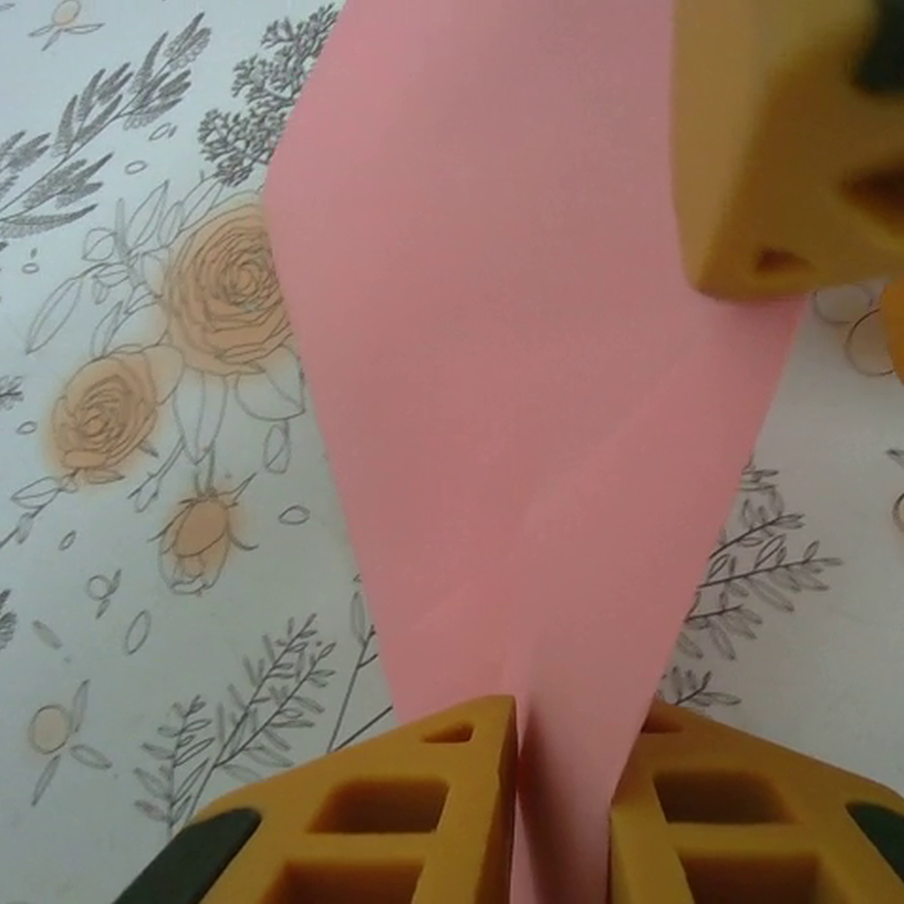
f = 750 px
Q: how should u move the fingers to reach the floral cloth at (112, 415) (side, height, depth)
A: 3.7 inches to the left, 0.4 inches up, 3.1 inches forward
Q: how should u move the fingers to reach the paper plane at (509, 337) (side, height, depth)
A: 0.3 inches to the left, 1.5 inches up, 1.7 inches forward
